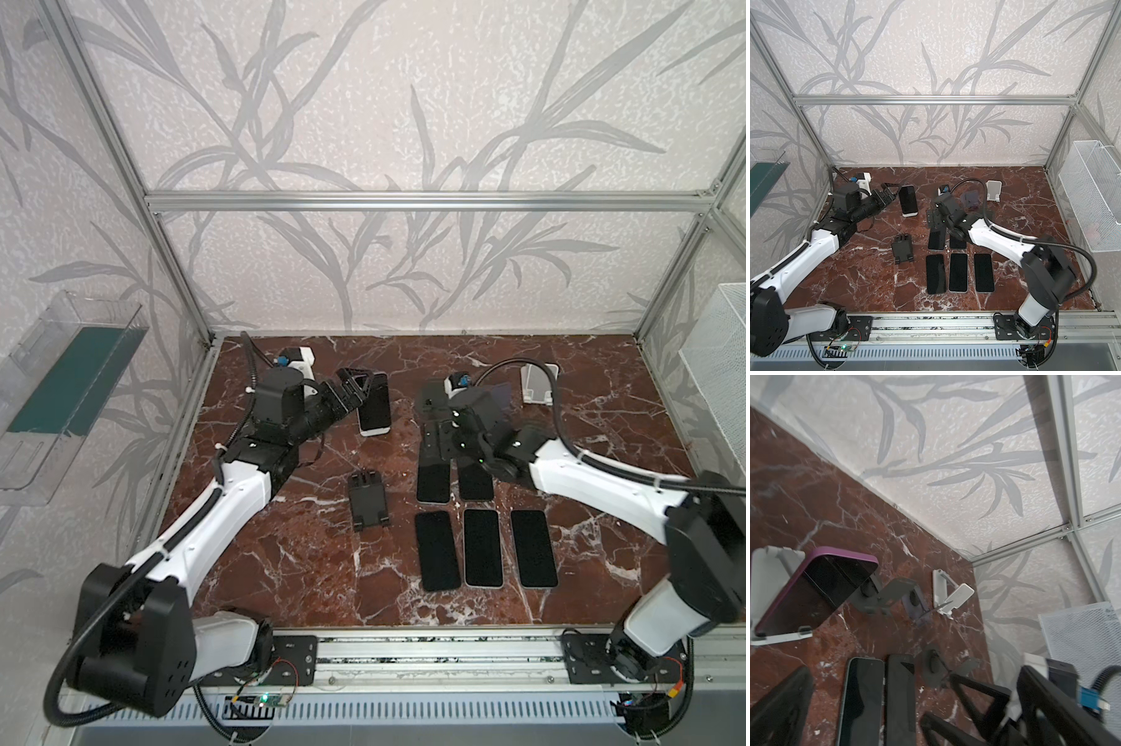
[request] How big is the sideways gap from the hand to the phone seen at (818, 596), and which way? A rough figure will do.
[reply] 10 cm to the left
[request] Along the approach direction, how far is the phone seen at (818, 596) past the fingertips? A rough figure will do.
[reply] approx. 11 cm
